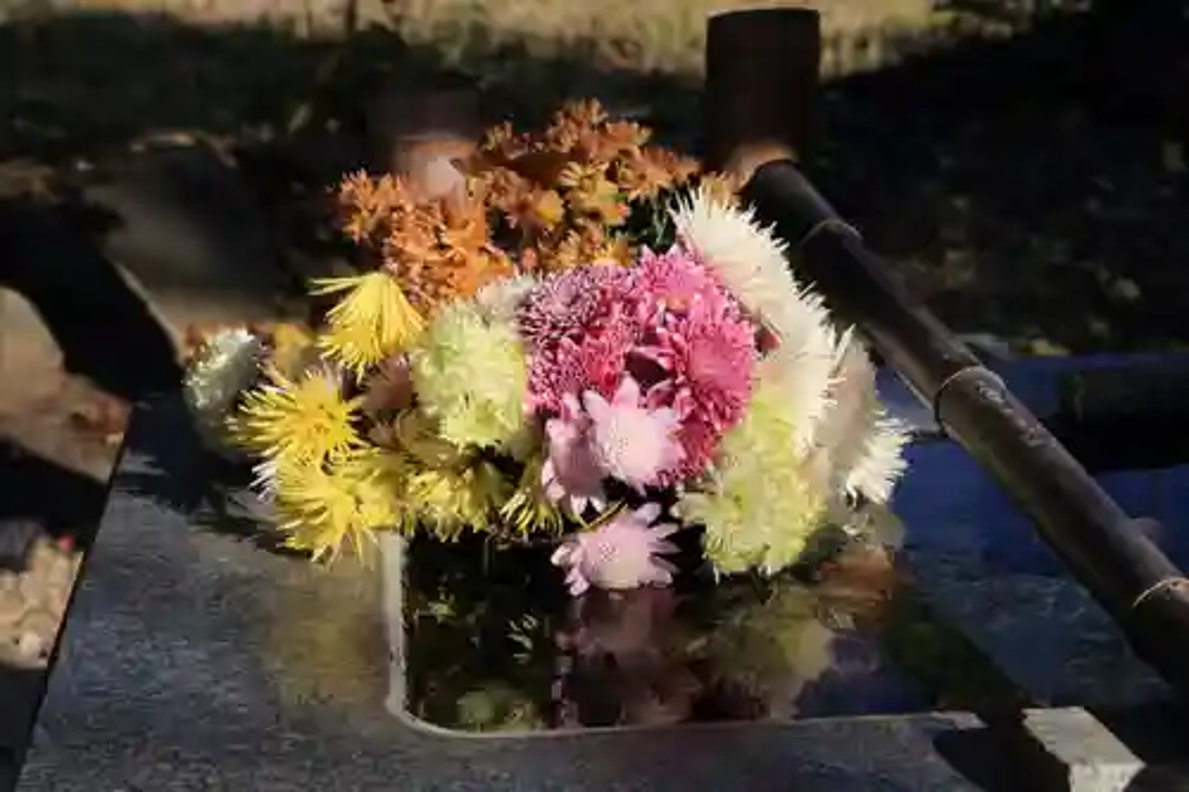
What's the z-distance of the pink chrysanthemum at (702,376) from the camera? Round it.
about 7 feet

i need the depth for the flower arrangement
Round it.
about 7 feet

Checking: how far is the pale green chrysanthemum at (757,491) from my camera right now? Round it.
about 7 feet

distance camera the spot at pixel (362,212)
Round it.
about 8 feet

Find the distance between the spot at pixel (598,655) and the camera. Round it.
about 7 feet

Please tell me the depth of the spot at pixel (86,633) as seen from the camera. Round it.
about 7 feet

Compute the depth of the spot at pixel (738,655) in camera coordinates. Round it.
about 7 feet

